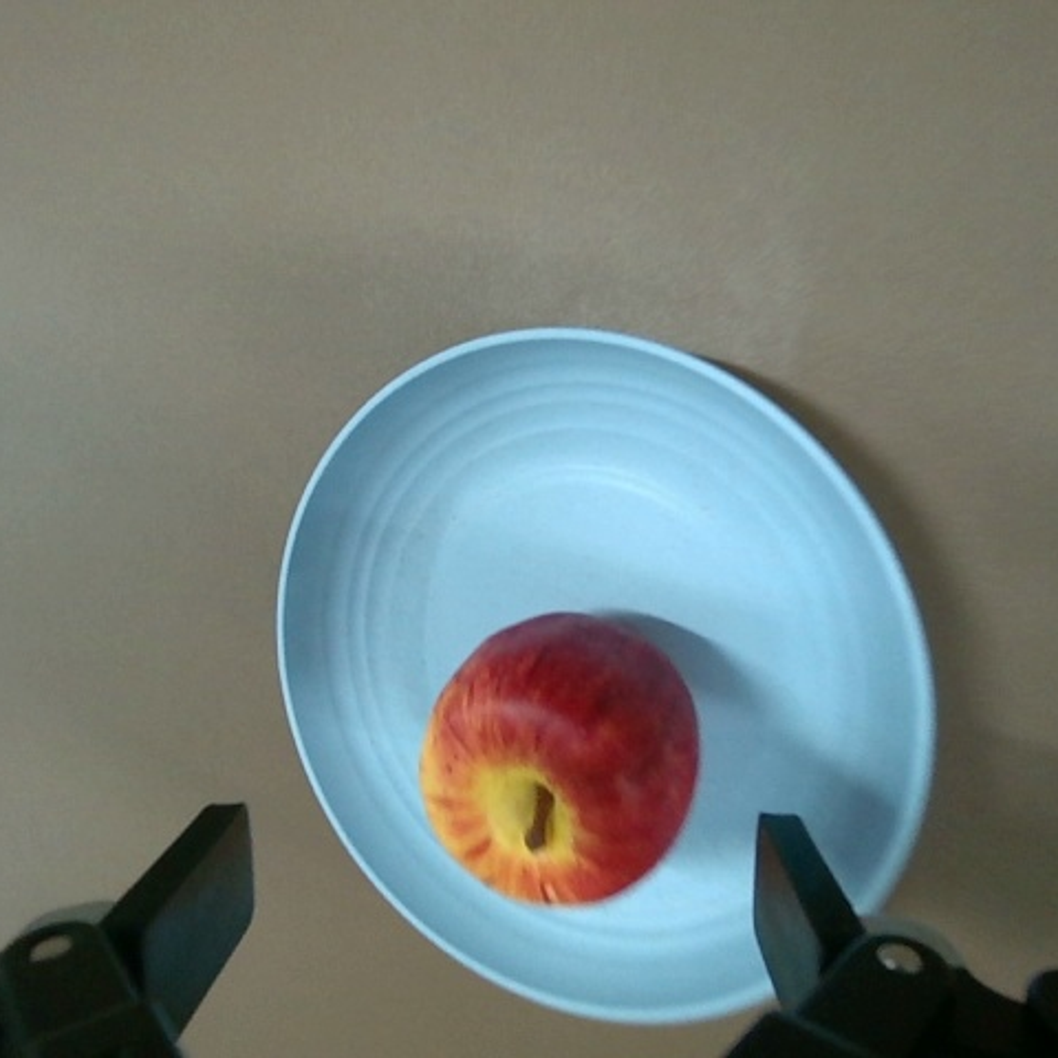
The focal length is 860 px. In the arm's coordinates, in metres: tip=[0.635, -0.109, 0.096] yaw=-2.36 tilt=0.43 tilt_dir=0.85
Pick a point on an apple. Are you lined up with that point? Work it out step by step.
Apple: at (558, 754)
Where the gripper would land: (578, 790)
Offset right in the image ≈ -0.004 m
Offset up in the image ≈ 0.007 m
Image right, in the arm's axes = (cos(yaw), sin(yaw)) = (cos(-2.36), sin(-2.36)) = (-0.710, -0.704)
Image up, in the arm's axes = (-sin(yaw), cos(yaw)) = (0.704, -0.710)
Move = offset right × image right + offset up × image up = -0.004 × (-0.710, -0.704) + 0.007 × (0.704, -0.710) = (0.008, -0.002) m
Goal = tip + move = (0.635, -0.109) + (0.008, -0.002) = (0.643, -0.111) m
Length of the move = √(0.008² + (-0.002)²) = 0.008 m
Lined up (within 0.02 m)? 0.008 < 0.02, so yes
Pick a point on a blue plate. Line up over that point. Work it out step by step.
Blue plate: at (510, 508)
Where the gripper would land: (578, 790)
Offset right in the image ≈ -0.045 m
Offset up in the image ≈ 0.059 m
Image right, in the arm's axes = (cos(yaw), sin(yaw)) = (cos(-2.36), sin(-2.36)) = (-0.710, -0.704)
Image up, in the arm's axes = (-sin(yaw), cos(yaw)) = (0.704, -0.710)
Move = offset right × image right + offset up × image up = -0.045 × (-0.710, -0.704) + 0.059 × (0.704, -0.710) = (0.073, -0.010) m
Goal = tip + move = (0.635, -0.109) + (0.073, -0.010) = (0.708, -0.119) m
Length of the move = √(0.073² + (-0.010)²) = 0.074 m
Lined up before the move (within 0.02 m)? 0.074 ≥ 0.02, so no
